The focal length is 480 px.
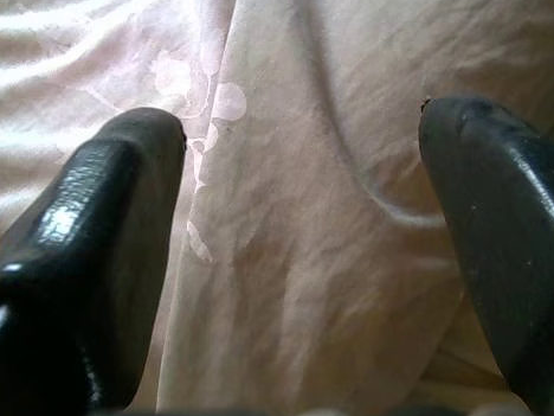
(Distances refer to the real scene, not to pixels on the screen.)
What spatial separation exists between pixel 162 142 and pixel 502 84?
0.171 metres

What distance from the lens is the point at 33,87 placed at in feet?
0.811

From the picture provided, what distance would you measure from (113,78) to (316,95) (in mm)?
106

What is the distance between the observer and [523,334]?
6.4 centimetres

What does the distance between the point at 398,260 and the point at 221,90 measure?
3.76 inches

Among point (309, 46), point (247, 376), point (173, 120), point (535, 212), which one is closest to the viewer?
point (535, 212)

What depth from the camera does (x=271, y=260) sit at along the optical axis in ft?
0.543

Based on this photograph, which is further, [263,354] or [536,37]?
[536,37]

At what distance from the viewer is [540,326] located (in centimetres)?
6.1

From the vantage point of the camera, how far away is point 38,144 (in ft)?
0.751

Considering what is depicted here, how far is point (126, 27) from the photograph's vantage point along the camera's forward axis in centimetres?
24.7

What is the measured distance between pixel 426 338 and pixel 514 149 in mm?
129

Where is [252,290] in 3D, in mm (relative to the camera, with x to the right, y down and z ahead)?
(-8, 28, 163)

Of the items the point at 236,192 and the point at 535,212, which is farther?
the point at 236,192

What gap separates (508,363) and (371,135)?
0.124 m

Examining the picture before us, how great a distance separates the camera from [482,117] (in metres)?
0.075

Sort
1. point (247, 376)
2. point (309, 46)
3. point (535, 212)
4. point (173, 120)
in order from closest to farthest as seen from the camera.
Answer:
point (535, 212), point (173, 120), point (247, 376), point (309, 46)

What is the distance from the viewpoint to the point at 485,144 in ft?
0.231

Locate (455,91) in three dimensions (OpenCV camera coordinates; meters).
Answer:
(0.074, -0.048, 0.190)

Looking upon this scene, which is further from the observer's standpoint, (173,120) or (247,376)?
(247,376)

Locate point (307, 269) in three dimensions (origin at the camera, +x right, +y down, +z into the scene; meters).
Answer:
(0.011, 0.021, 0.167)

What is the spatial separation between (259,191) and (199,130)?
0.041m

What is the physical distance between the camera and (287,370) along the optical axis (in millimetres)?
163
